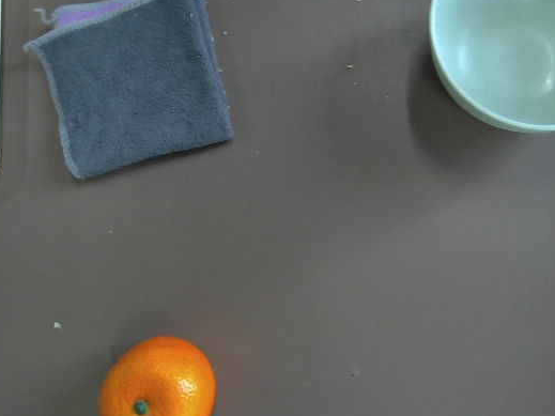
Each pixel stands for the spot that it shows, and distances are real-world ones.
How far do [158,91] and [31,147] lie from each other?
11.0 cm

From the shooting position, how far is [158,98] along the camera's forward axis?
36.8cm

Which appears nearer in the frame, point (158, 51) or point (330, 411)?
point (330, 411)

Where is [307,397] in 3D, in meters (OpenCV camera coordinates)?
(0.021, 0.132, 0.340)

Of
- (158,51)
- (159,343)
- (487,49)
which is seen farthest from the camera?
(158,51)

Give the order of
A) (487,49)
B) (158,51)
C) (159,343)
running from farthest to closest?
(158,51), (487,49), (159,343)

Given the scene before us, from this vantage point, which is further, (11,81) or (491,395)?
(11,81)

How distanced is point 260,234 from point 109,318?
127 mm

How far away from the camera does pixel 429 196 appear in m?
0.346

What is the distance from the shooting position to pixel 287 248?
354 mm

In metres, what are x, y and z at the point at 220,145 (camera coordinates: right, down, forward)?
(-0.042, -0.046, 0.369)

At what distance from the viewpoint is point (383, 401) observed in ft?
1.095

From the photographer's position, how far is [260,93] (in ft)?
1.214

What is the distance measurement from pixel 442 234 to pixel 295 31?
184 millimetres

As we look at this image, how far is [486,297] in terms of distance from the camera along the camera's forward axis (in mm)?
334

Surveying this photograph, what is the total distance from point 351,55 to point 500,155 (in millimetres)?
129

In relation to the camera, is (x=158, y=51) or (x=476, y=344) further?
(x=158, y=51)

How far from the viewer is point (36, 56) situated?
1.297 ft

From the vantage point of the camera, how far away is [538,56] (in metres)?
0.340

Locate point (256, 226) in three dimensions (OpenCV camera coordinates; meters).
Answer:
(-0.015, 0.013, 0.359)

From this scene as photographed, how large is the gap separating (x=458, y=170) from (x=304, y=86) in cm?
12.7

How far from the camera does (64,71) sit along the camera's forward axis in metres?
0.380

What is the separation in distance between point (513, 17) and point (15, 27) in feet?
1.230
